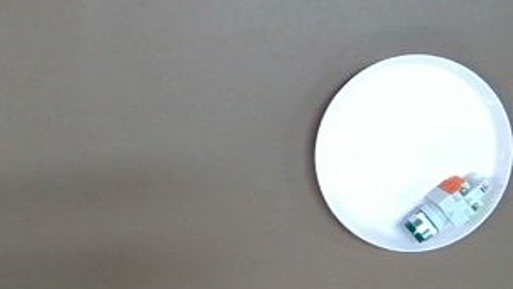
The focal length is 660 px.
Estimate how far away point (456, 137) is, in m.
0.616
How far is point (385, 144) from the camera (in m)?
0.618
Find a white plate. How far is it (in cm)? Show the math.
Position in the image: (415, 122)
Edge pixels: (316, 152), (512, 152)
Apparent size = 512 - 316 = 196 px
Physical size ≈ 18.3 cm
Depth = focal length * physical size / apparent size = 660 * 18.3 / 196 = 61.6 cm
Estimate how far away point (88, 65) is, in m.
0.617
